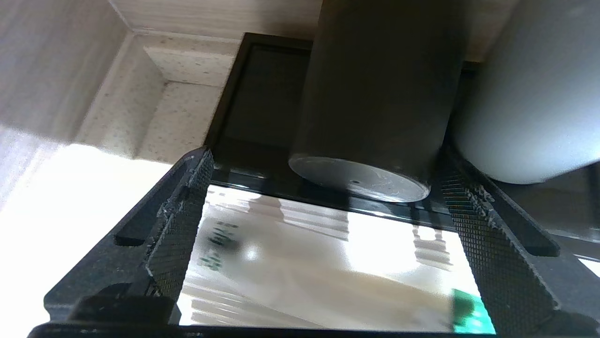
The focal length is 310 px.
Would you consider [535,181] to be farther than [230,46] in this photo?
No

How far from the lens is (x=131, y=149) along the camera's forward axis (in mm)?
241

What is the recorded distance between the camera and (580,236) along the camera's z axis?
143 millimetres

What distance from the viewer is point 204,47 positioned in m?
0.229

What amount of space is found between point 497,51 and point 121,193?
0.846ft

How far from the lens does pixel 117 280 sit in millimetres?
66

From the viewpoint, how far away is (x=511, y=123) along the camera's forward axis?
124 millimetres

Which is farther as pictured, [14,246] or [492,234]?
[14,246]

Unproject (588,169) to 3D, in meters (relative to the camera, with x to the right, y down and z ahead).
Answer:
(0.149, -0.002, 0.155)

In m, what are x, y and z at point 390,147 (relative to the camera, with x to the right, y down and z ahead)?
(0.031, -0.009, 0.105)

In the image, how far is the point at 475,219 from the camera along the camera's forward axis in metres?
0.095

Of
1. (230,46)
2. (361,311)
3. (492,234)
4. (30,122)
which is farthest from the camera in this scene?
(230,46)

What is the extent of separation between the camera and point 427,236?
0.148m

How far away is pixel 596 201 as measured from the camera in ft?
0.487

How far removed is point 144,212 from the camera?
3.28 inches

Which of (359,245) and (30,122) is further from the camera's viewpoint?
(30,122)

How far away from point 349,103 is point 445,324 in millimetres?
105

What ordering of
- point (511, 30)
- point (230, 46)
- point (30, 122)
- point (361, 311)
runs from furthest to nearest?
point (230, 46), point (30, 122), point (361, 311), point (511, 30)

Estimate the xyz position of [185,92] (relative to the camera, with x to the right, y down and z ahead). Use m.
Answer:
(-0.101, -0.072, 0.266)

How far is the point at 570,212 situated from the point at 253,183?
160 mm

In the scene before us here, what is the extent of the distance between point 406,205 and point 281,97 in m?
0.093

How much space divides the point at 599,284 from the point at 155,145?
265mm

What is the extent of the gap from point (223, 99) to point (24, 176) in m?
0.126
